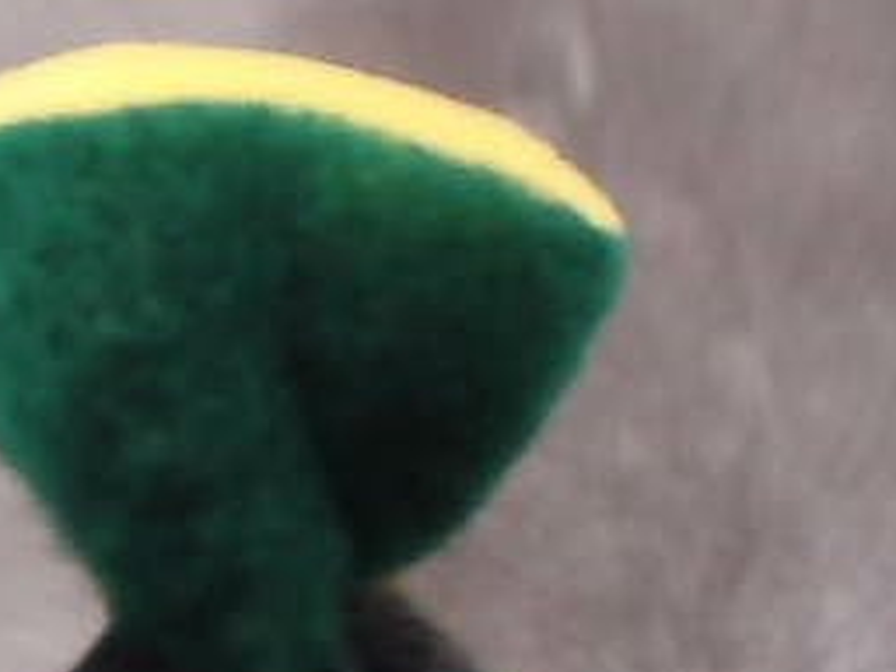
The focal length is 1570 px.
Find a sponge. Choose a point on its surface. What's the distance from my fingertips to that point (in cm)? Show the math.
Where the fingertips would meet: at (268, 576), depth ≈ 13.4 cm
Sponge: at (260, 302), depth ≈ 10.8 cm
Ahead = object depth − fingertip depth = 10.8 − 13.4 = -2.6 cm
Right of the fingertips ≈ 0.0 cm
Down from the fingertips ≈ -2.4 cm
Total distance = √(ahead² + right² + down²) = √((-2.6)² + 0.0² + (-2.4)²) = 3.5 cm
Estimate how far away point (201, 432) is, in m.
0.106
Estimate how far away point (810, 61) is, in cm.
18.3
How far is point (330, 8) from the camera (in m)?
0.187
